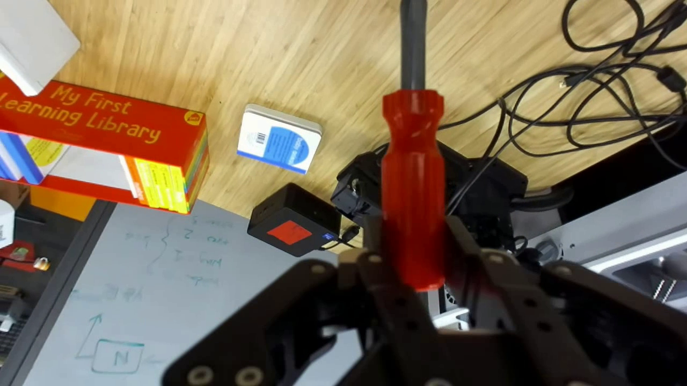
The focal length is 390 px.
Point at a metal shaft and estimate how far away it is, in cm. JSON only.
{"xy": [411, 60], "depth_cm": 15.9}
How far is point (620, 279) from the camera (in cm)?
69.2
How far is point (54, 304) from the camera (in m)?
0.952
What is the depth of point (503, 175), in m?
0.561
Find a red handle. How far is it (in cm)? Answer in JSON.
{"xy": [414, 202], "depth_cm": 15.0}
